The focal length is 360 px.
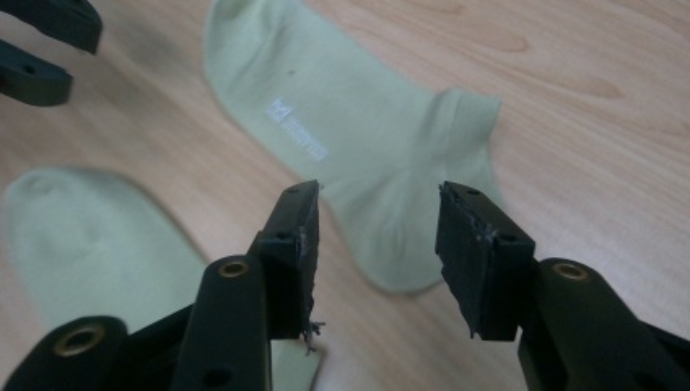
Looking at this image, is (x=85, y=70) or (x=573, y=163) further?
(x=85, y=70)

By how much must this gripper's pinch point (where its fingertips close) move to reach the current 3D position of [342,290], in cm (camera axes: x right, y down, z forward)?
(-1.0, 3.6, 4.4)

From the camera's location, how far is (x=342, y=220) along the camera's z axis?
0.166 meters

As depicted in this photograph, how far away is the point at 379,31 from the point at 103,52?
0.545 feet

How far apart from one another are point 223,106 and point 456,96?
12.4 centimetres

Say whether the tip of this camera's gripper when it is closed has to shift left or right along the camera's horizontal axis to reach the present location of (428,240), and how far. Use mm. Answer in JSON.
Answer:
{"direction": "right", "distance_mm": 29}

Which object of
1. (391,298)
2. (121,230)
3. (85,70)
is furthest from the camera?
(85,70)

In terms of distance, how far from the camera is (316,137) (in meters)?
0.181

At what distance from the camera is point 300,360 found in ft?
0.487

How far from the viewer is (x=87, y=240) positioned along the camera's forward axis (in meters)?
0.174

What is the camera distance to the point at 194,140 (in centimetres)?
18.7

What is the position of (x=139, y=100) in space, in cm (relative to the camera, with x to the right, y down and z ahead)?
(-11.6, -5.4, 19.9)

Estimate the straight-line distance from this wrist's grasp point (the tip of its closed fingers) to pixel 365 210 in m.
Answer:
0.054

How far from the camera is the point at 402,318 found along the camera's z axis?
15.1 cm

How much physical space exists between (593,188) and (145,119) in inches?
9.03

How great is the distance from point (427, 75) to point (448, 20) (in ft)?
0.128

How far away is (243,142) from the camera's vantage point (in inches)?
7.24

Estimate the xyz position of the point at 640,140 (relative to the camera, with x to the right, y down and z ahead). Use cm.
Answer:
(14.1, -2.6, 16.7)

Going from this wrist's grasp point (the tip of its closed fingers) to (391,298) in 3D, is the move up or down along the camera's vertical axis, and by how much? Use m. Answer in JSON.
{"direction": "down", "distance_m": 0.039}

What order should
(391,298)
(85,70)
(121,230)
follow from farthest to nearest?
(85,70), (121,230), (391,298)

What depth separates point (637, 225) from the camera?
0.155m

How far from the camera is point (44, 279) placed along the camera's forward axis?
0.547 ft

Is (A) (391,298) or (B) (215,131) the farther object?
(B) (215,131)

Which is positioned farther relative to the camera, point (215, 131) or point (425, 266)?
point (215, 131)

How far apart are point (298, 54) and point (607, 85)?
0.162 meters

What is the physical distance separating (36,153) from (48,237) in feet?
0.173

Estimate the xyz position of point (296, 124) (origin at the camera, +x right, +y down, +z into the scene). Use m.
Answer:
(-0.025, -0.037, 0.184)
